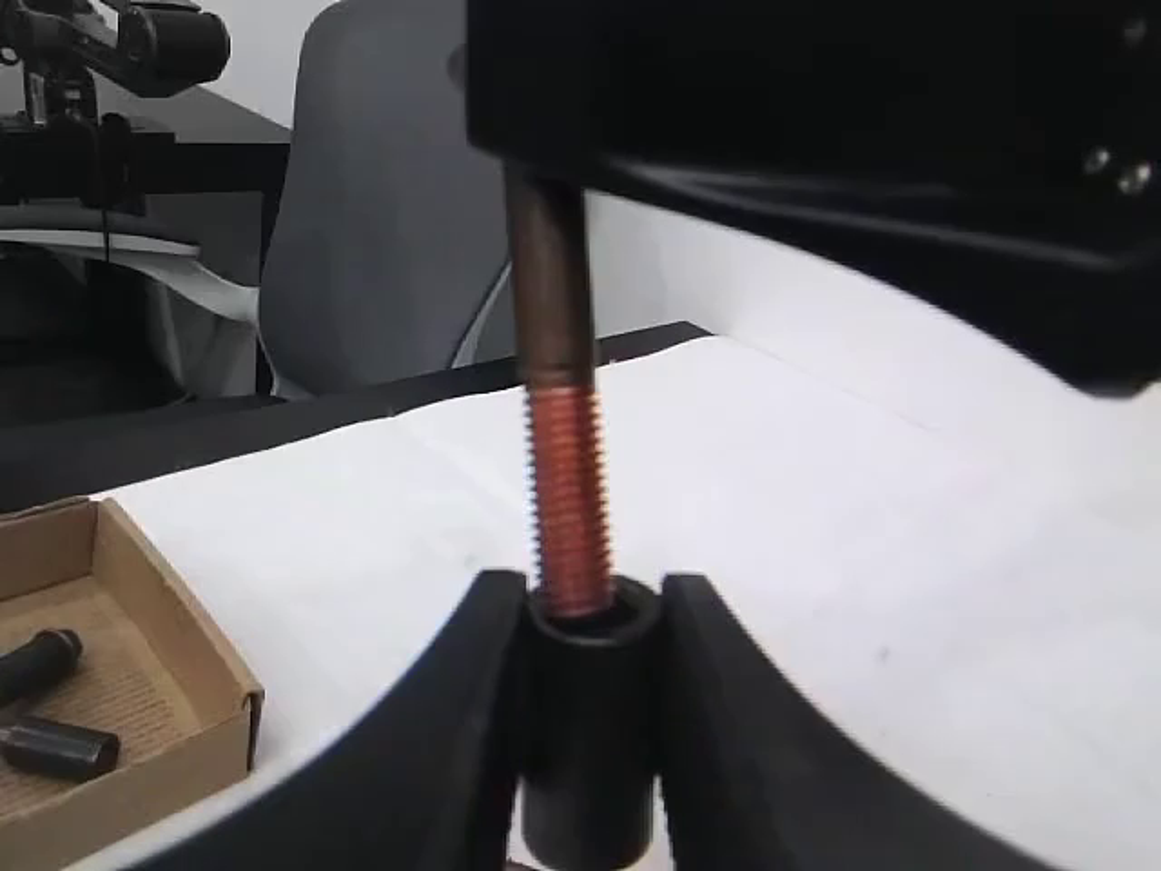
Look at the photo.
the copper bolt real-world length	0.048m
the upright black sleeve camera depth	0.101m
